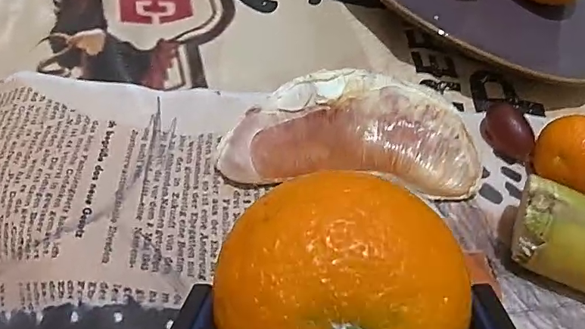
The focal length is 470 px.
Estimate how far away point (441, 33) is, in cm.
20.1
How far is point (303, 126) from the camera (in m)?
0.18
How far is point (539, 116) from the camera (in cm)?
22.5
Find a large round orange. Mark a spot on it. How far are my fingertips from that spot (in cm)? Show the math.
Where the fingertips would meet: pixel (344, 294), depth ~ 13.1 cm
Large round orange: pixel (342, 297), depth ~ 8.9 cm
Ahead = object depth - fingertip depth = 8.9 - 13.1 = -4.2 cm
Right of the fingertips ~ 0.0 cm
Down from the fingertips ~ -1.0 cm
Straight-line distance = sqrt(ahead**2 + right**2 + down**2) = sqrt((-4.2)**2 + 0.0**2 + (-1.0)**2) = 4.3 cm
